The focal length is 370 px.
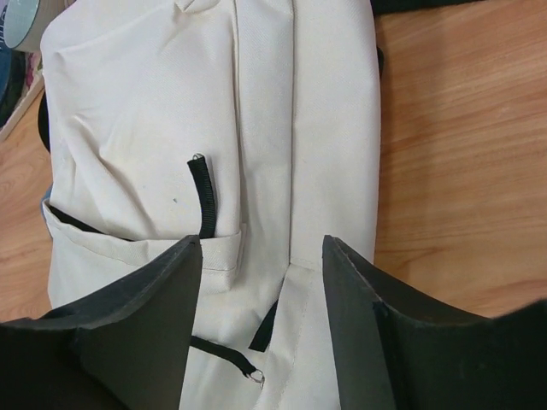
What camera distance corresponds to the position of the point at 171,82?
216 mm

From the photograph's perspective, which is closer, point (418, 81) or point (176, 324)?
point (176, 324)

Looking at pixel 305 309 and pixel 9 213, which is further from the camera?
pixel 9 213

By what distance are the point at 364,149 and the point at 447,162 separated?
5.9 centimetres

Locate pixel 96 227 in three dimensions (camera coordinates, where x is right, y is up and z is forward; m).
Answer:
(-0.127, -0.016, 0.257)

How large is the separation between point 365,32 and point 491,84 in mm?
78

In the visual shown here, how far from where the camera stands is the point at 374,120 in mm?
181

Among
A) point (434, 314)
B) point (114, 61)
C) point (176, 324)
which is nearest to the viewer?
point (434, 314)

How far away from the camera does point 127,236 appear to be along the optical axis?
235 mm

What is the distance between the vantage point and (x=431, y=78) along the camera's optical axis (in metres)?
0.22

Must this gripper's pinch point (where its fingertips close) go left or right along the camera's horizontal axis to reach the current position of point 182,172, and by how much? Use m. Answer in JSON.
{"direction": "left", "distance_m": 0.042}

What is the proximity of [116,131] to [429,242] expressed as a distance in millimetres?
212

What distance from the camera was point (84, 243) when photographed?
0.25 m

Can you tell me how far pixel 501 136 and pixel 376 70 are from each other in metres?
0.08

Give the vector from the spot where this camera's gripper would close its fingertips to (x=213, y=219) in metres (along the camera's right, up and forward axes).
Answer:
(-0.022, 0.010, 0.049)

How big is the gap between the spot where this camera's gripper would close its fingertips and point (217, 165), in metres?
0.07

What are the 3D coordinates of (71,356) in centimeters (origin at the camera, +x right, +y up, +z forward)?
(-2.9, -2.2, 5.2)

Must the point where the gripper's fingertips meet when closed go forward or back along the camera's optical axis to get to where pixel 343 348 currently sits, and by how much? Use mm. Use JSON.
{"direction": "back", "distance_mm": 39}

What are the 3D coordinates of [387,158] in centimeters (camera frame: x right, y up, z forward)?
(7.0, 2.9, 22.8)

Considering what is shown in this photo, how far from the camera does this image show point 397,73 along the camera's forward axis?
0.23m

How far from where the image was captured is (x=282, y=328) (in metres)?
0.20

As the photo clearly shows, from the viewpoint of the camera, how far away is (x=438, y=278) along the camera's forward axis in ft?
0.67

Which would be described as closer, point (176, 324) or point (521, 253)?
point (176, 324)

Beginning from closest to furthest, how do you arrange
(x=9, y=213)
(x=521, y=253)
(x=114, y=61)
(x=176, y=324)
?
(x=176, y=324) → (x=521, y=253) → (x=114, y=61) → (x=9, y=213)

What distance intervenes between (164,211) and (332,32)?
0.14m

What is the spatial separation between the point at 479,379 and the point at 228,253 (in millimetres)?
155

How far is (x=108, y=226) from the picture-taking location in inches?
9.74
